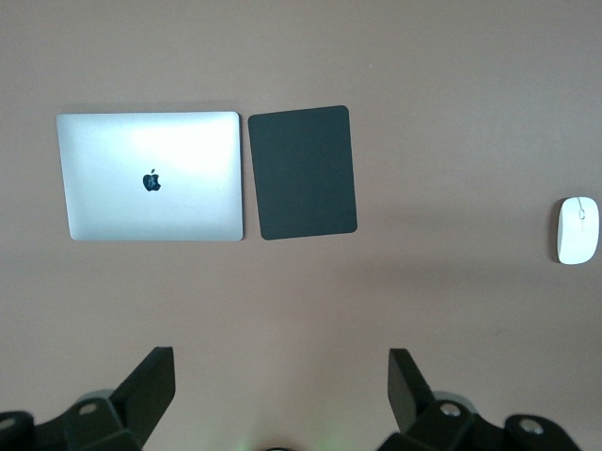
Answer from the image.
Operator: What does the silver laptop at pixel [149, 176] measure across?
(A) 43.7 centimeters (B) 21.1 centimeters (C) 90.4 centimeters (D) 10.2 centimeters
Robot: (B) 21.1 centimeters
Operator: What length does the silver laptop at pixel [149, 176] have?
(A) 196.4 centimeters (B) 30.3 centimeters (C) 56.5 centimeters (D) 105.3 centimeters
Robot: (B) 30.3 centimeters
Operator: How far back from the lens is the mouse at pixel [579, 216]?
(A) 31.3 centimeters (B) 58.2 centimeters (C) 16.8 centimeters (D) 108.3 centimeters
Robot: (B) 58.2 centimeters
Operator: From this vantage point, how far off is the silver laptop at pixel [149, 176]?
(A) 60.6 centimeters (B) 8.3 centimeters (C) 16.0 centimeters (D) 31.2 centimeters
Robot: (A) 60.6 centimeters
